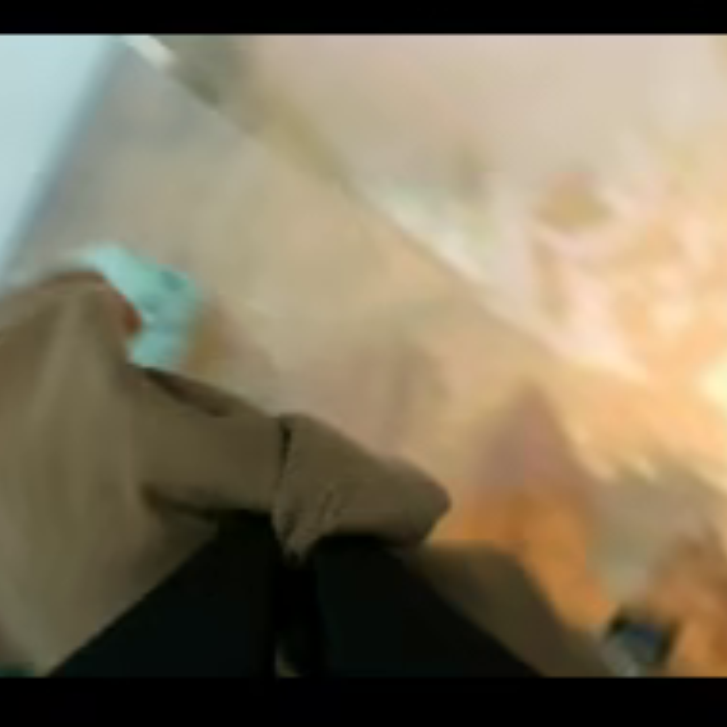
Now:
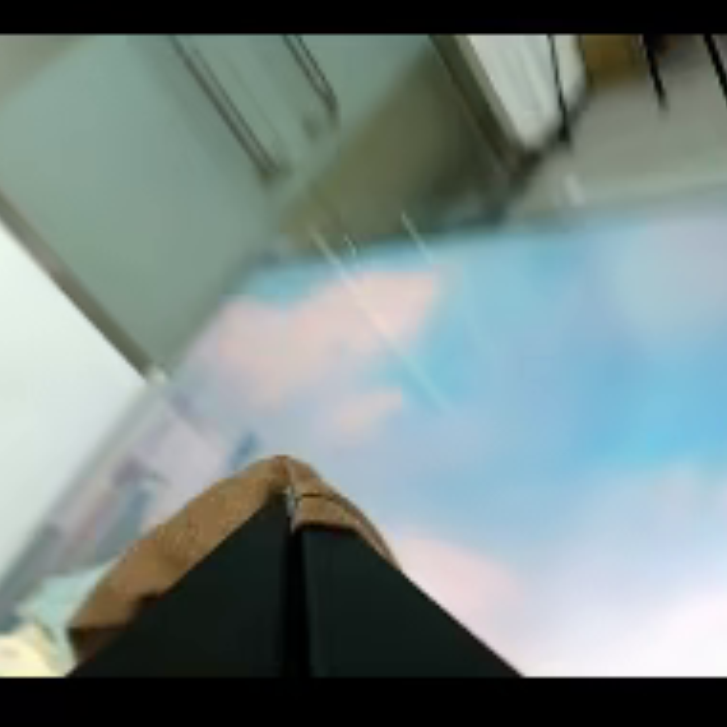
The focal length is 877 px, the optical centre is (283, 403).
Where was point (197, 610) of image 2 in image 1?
on the gripper
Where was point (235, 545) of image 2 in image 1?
on the gripper
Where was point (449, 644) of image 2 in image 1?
on the gripper
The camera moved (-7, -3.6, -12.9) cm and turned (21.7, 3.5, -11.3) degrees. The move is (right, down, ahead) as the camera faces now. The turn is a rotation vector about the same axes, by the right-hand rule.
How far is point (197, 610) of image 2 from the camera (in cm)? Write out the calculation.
Same point in image 1: it moves with the camera, so can't triangulate
Depth by eye ~ 13.8 cm
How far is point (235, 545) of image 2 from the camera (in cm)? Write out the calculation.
Same point in image 1: it moves with the camera, so can't triangulate
Depth by eye ~ 16.7 cm
